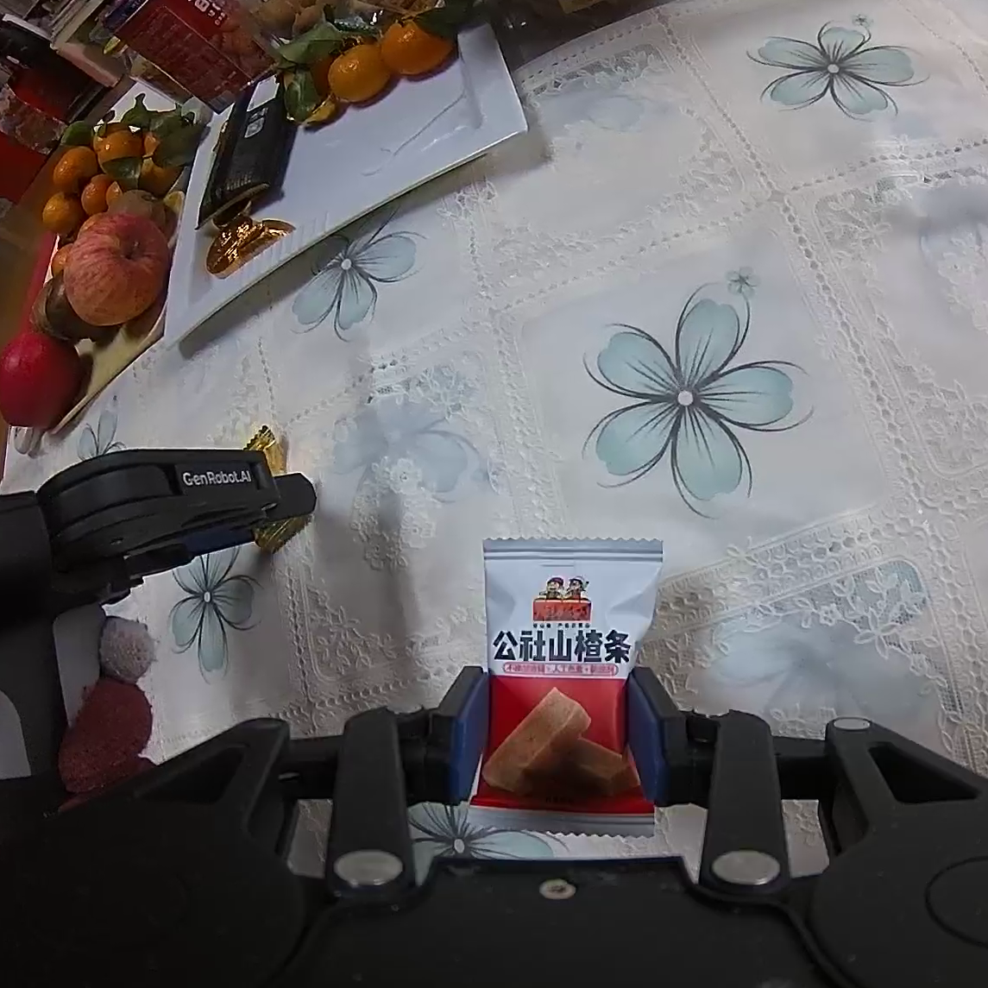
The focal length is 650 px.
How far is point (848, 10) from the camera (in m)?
0.218
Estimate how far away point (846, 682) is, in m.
0.183
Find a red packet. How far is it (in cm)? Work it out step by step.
Location: (568, 608)
Edge pixels: (561, 831), (571, 540)
Apparent size = sqrt((571 - 561)**2 + (831 - 540)**2) = 291 px
True size ~ 6.8 cm
Depth = focal length * true size / apparent size = 650 * 6.8 / 291 = 15.2 cm
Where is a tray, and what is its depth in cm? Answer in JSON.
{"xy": [352, 164], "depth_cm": 31.0}
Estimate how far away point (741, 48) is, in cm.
23.6
